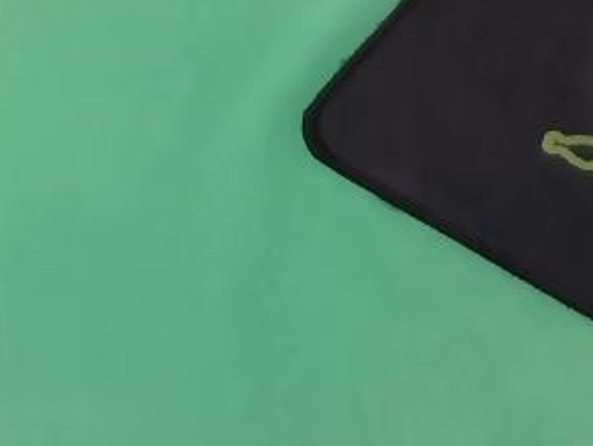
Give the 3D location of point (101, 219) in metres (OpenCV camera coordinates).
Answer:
(-0.065, -0.001, 0.408)

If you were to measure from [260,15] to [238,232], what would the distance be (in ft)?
0.309

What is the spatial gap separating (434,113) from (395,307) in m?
0.077

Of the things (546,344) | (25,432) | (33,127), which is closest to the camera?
(25,432)

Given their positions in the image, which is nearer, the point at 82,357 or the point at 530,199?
the point at 82,357

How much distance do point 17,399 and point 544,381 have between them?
0.161m

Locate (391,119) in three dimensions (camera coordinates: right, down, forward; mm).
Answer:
(33, -36, 433)

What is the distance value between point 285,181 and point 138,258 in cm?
5.8

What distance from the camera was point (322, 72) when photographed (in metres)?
0.444

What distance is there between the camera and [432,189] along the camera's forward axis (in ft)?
1.375

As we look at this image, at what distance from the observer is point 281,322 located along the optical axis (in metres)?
0.392

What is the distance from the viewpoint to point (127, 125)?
42.9 cm

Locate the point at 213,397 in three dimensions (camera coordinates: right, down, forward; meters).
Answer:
(-0.025, 0.053, 0.377)

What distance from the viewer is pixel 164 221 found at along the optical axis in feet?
1.343

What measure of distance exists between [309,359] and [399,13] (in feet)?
0.472

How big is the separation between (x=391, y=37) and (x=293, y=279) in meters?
0.105

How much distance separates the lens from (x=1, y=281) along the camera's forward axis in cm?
39.4

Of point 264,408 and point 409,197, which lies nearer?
point 264,408

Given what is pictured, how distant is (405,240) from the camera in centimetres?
41.1

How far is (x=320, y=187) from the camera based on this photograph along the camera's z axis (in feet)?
1.377

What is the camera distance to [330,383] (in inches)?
15.05

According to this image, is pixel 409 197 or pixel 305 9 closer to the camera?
pixel 409 197

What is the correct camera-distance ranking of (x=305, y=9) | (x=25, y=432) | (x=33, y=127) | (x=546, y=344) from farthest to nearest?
(x=305, y=9) > (x=33, y=127) > (x=546, y=344) > (x=25, y=432)
